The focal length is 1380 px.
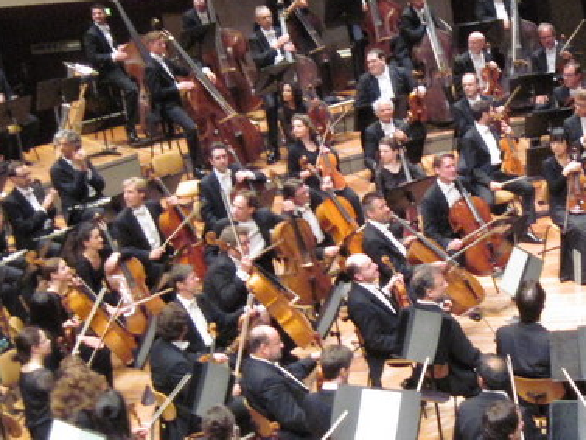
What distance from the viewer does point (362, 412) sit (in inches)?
232

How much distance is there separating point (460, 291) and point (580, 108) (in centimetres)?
196

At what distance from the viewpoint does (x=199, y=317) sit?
26.6 ft

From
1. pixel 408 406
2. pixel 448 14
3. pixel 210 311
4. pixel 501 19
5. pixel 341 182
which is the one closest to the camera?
pixel 408 406

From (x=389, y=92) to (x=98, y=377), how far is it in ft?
18.9

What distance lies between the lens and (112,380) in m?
8.78

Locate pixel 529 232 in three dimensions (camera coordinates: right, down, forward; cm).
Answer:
(184, 10, 1071)

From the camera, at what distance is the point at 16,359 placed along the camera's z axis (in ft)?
24.9

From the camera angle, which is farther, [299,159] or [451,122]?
[451,122]

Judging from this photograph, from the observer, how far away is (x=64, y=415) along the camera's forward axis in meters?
6.66

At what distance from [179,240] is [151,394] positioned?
6.08 ft

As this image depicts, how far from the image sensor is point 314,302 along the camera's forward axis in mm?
9290

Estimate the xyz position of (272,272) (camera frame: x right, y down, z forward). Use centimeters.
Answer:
(-13, 34, 901)

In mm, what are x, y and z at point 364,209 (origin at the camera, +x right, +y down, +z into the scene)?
(491, -74, 9478)

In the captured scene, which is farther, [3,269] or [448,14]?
[448,14]

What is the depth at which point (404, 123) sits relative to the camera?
37.5 feet

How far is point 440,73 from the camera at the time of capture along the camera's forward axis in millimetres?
12623

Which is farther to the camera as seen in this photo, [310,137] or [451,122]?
[451,122]

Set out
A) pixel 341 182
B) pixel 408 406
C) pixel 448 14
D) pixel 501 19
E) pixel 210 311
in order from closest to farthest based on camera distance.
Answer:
pixel 408 406 < pixel 210 311 < pixel 341 182 < pixel 501 19 < pixel 448 14

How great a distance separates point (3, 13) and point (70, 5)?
0.75 meters

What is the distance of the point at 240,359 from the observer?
744 centimetres

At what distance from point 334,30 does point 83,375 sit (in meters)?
9.33

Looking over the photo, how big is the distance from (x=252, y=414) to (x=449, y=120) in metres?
6.34
